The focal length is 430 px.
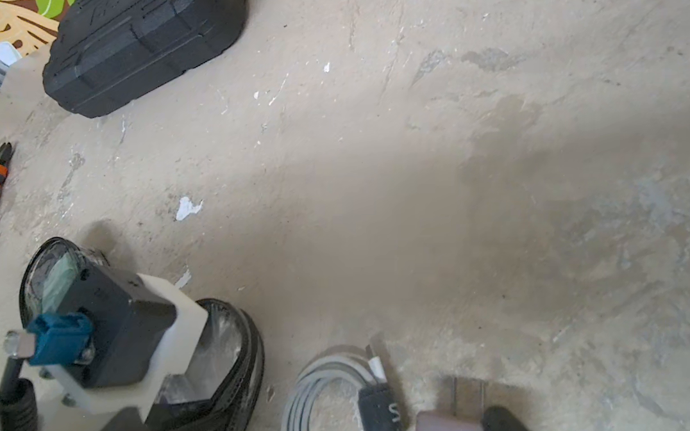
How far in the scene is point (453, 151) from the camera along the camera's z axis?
0.871ft

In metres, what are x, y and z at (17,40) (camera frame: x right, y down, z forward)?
(-0.569, -0.285, 0.688)

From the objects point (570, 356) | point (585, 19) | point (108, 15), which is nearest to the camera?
point (570, 356)

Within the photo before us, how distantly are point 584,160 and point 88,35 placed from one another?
1.506 ft

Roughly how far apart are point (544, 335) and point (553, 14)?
0.574 ft

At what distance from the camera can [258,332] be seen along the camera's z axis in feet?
0.954

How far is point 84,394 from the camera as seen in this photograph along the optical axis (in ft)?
0.449

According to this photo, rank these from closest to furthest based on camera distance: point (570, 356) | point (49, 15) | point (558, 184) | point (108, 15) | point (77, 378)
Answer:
point (77, 378), point (570, 356), point (558, 184), point (108, 15), point (49, 15)

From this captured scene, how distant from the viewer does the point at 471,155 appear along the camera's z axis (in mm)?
260

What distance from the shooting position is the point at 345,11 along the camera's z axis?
35.0cm

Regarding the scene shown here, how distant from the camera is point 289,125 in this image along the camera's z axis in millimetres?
338

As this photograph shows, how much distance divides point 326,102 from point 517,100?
135 mm

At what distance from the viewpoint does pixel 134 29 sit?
0.381 metres

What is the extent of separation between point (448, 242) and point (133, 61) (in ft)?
1.133

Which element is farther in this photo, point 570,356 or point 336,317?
point 336,317

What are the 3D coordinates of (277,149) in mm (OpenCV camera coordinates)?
(-54, -49, 336)

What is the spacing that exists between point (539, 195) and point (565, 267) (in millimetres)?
37

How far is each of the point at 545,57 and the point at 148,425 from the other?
11.26 inches

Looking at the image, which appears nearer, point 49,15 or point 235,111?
point 235,111

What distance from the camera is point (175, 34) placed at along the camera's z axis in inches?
14.84

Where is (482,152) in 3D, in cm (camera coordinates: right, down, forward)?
(7.9, -3.5, 25.7)

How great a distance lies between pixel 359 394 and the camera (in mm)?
231

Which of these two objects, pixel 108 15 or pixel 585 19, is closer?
pixel 585 19
